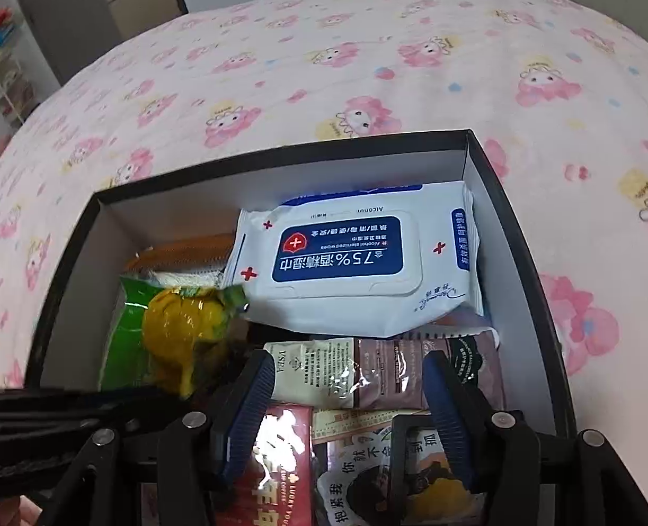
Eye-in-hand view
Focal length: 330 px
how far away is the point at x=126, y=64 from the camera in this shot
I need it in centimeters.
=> Approximately 68.6 centimeters
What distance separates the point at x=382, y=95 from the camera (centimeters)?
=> Approximately 35.2 centimeters
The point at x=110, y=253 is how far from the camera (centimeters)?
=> Approximately 23.8 centimeters
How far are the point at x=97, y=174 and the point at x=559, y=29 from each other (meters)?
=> Approximately 0.740 meters
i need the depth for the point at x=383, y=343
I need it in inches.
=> Approximately 6.3 inches
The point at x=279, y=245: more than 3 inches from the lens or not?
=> Yep
